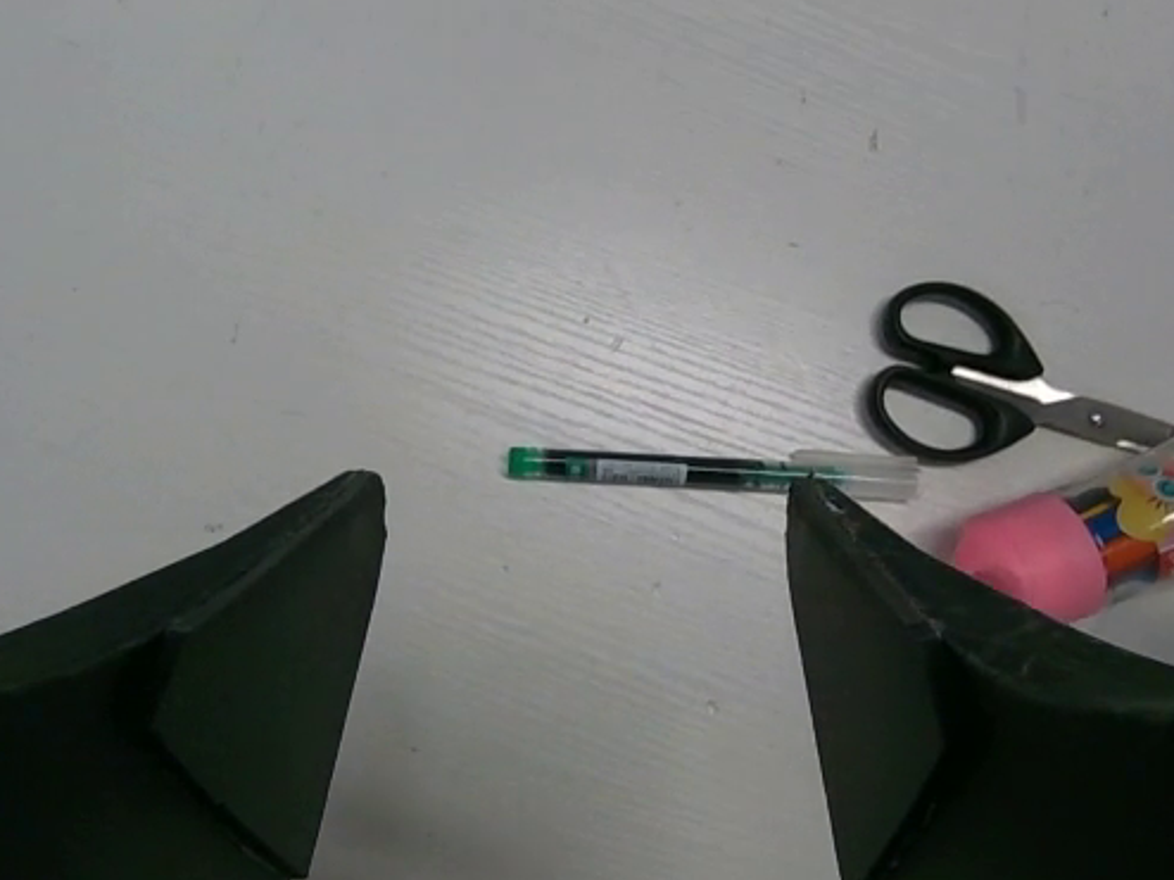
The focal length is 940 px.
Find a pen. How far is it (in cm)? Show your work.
Pixel: (873, 476)
Edge pixels: (509, 455), (915, 479)
Size in the image = √((915 - 509)² + (479 - 455)²) = 407 px
True size ≈ 13.9 cm
Distance = focal length × true size / size in the image = 940 × 13.9 / 407 = 32.1 cm
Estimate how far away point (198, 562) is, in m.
0.104
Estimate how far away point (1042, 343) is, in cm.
34.4
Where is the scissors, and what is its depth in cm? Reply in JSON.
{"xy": [999, 391], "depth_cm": 33.4}
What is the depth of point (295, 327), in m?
0.310
